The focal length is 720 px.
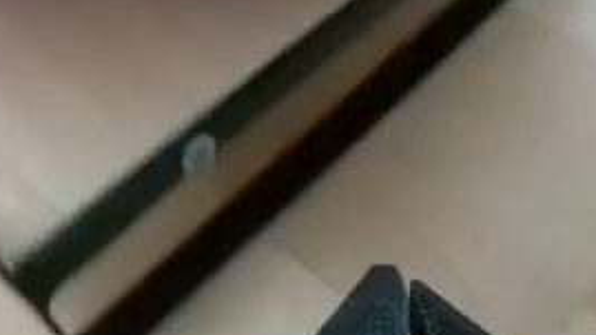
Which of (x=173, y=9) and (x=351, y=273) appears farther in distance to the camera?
(x=351, y=273)

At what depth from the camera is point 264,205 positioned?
161mm

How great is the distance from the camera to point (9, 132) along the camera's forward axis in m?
0.118

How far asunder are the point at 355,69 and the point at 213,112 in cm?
6.8

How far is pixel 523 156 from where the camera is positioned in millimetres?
165

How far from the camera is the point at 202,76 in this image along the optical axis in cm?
12.1

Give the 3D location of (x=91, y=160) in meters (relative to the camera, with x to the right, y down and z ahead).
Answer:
(-0.032, -0.001, 0.115)

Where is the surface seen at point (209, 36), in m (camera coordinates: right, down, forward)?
(-0.015, -0.023, 0.125)

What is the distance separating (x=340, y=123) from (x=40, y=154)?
76 mm

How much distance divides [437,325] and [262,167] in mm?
87

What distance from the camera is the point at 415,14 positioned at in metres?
0.188

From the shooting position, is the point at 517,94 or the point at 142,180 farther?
the point at 517,94

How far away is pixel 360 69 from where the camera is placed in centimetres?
17.9

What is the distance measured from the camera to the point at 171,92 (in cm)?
12.0

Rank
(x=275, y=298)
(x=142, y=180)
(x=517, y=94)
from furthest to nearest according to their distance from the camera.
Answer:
(x=517, y=94) → (x=275, y=298) → (x=142, y=180)

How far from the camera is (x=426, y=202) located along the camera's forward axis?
15.9cm

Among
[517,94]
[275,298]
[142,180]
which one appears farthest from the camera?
[517,94]

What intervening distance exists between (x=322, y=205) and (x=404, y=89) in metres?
0.037

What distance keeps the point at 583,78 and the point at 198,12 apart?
0.101m

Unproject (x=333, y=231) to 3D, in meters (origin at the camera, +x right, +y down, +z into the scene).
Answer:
(0.008, 0.014, 0.156)

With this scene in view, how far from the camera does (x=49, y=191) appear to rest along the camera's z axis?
11.2 centimetres

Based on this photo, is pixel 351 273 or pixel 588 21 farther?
pixel 588 21

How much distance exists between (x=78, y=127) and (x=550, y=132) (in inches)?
4.24
